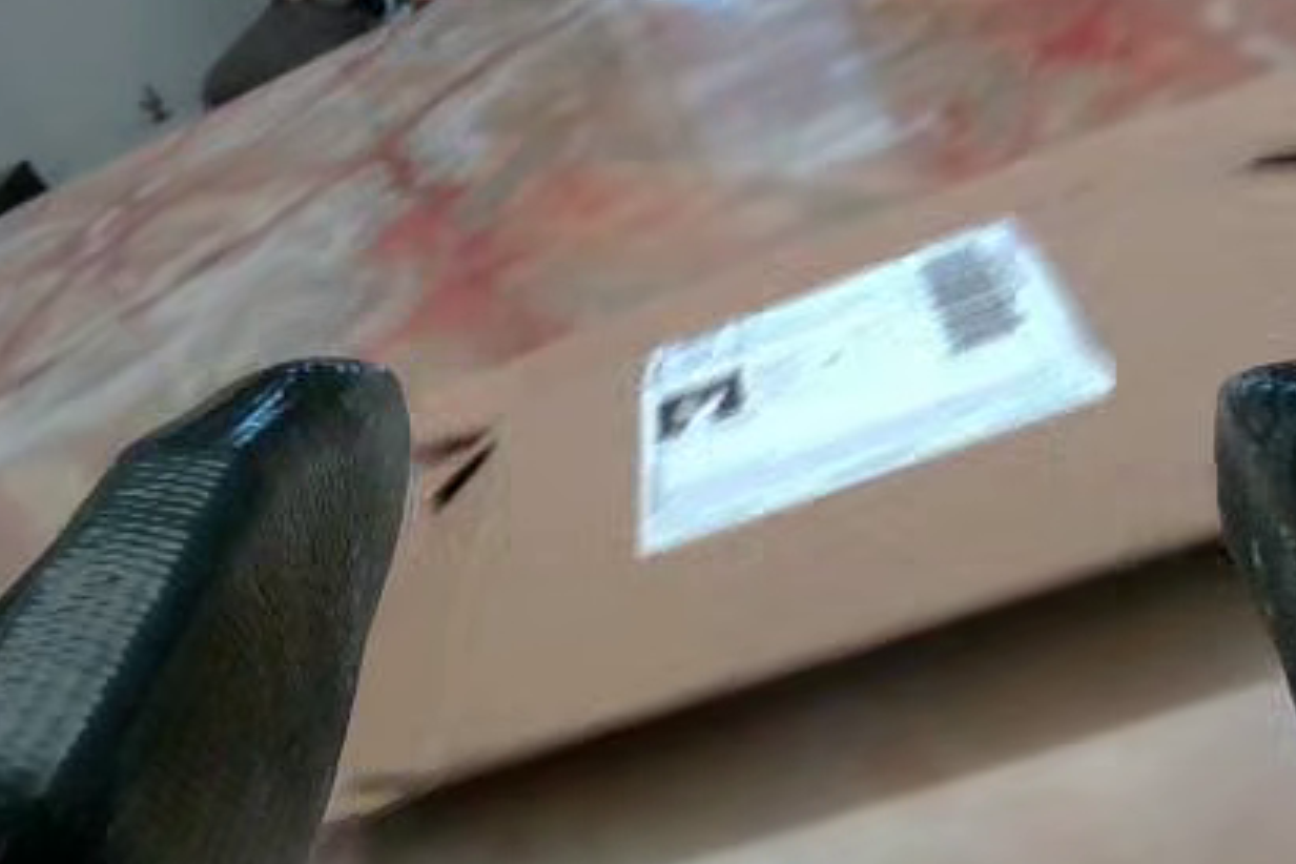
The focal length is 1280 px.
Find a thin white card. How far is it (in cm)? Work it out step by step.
Location: (953, 345)
Opposite edges: (641, 452), (1070, 303)
Size in pixels = sqrt((1070 - 641)^2 + (452 - 303)^2) = 454 px
Physical size ≈ 10.5 cm
Depth = focal length * physical size / size in pixels = 1280 * 10.5 / 454 = 29.6 cm
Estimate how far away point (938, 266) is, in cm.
32.5
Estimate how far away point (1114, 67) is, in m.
0.401
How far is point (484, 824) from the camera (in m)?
0.247
